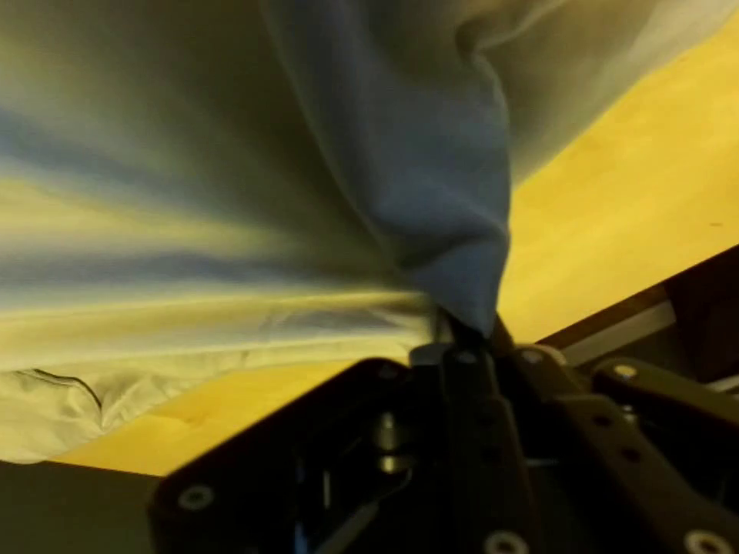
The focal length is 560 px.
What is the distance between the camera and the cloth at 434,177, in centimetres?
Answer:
15.3 centimetres.
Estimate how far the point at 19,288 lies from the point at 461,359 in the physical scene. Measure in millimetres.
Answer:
191 millimetres.
